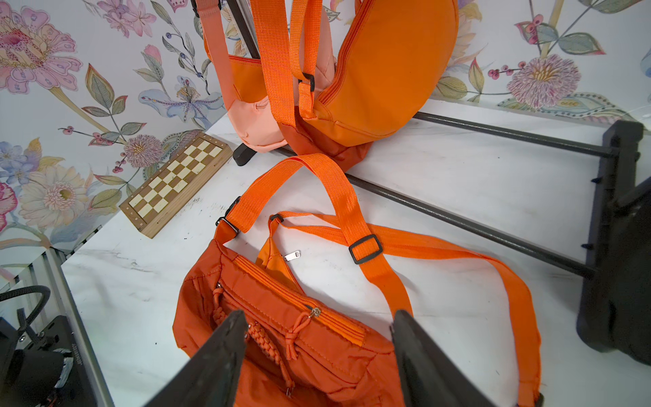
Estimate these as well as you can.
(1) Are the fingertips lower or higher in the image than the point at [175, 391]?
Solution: In the image, the fingertips appear higher than the point at [175, 391].
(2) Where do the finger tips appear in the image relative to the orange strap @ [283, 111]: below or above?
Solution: In the image, the finger tips are below the orange strap @ [283, 111].
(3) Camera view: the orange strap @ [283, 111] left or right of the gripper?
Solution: Left, that's it.
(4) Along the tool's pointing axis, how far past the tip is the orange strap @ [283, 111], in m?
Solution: Around 0.245 m to go.
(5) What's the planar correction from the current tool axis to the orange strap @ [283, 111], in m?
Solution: Shift 0.047 m left and 0.047 m up.
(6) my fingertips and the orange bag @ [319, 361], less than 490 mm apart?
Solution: Yes.
